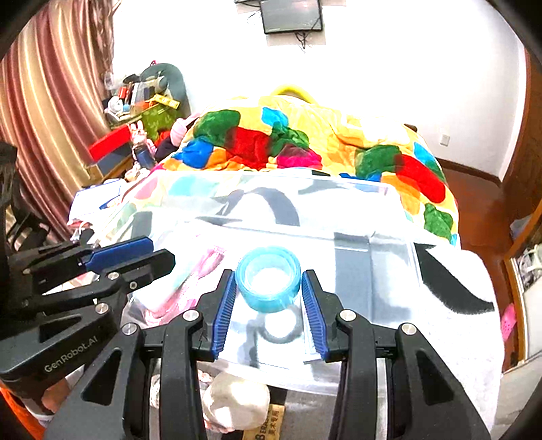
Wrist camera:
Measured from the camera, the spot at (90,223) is 23 inches away.
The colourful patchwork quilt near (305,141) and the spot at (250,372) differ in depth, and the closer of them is the spot at (250,372).
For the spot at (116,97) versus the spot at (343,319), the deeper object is the spot at (116,97).
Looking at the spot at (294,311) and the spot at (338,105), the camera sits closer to the spot at (294,311).
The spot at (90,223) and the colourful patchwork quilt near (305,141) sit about 33 inches from each other.
